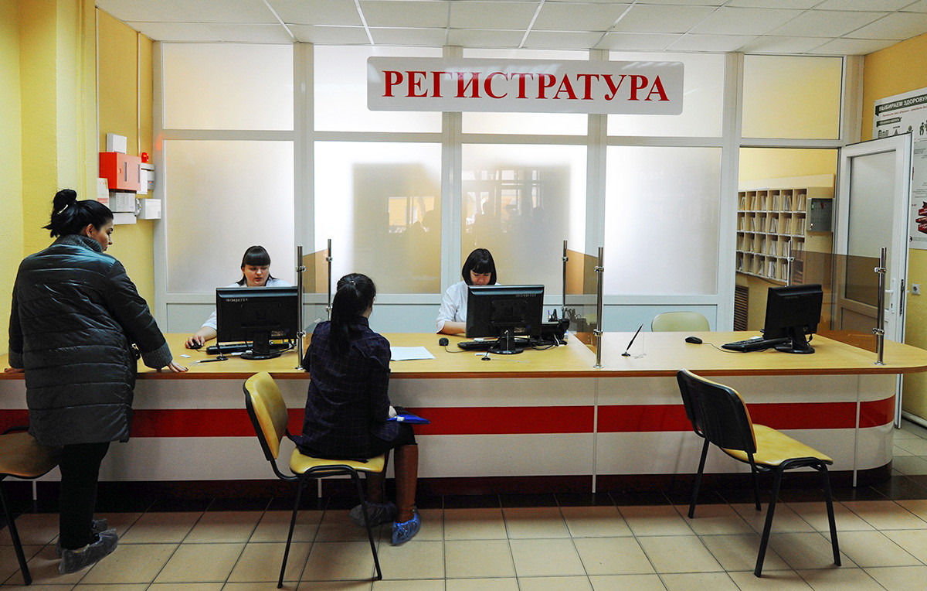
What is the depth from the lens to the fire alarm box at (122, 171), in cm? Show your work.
Edge pixels: (98, 171), (140, 171)
Physical size across the line of sight ≈ 29.6 cm
Apparent size = 140 − 98 = 42 px
Focal length ≈ 700 px
Distance from the camera = focal length × physical size ÷ apparent size = 700 × 29.6 ÷ 42 = 493.3 cm
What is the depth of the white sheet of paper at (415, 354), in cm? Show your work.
Edge pixels: (390, 355), (434, 356)
Physical size across the line of sight ≈ 23.9 cm
Apparent size = √((434 − 390)² + (356 − 355)²) = 44 px
Distance from the camera = focal length × physical size ÷ apparent size = 700 × 23.9 ÷ 44 = 380.2 cm
